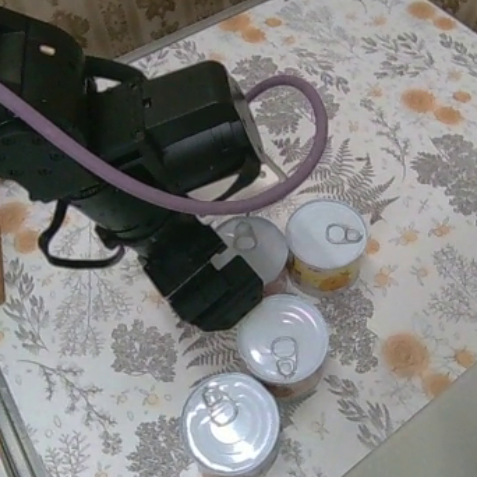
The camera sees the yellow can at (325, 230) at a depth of 50.0 centimeters.
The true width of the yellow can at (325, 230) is 6.8 centimeters.
